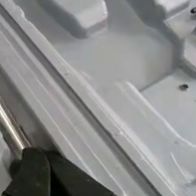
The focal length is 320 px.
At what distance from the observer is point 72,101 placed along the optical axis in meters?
0.125

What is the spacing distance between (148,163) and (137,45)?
6.8cm

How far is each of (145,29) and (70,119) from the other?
71 millimetres

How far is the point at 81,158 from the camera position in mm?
114

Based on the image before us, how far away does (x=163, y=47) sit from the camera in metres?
0.164

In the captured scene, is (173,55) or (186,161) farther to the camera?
(173,55)

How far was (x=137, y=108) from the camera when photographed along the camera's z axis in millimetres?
142

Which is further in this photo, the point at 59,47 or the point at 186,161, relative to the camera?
the point at 59,47

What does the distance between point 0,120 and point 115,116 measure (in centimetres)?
4.3

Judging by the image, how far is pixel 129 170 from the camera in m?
0.114

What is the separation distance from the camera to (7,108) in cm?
12.2

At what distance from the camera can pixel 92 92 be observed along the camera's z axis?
12.7cm

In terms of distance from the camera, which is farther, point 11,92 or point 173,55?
point 173,55

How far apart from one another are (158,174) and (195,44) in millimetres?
69

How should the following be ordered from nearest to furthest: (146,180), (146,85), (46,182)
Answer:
(46,182)
(146,180)
(146,85)

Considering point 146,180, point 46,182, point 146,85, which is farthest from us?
point 146,85

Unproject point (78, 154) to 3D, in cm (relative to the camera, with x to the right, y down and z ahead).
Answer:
(-0.7, 2.0, 11.5)

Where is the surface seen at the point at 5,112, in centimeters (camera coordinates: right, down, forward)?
(-3.5, 0.6, 11.9)

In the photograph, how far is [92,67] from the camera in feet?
0.509

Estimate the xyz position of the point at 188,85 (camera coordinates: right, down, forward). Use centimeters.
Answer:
(3.8, -0.5, 15.3)

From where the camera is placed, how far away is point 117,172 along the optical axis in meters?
0.113

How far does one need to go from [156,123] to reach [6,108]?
0.061m
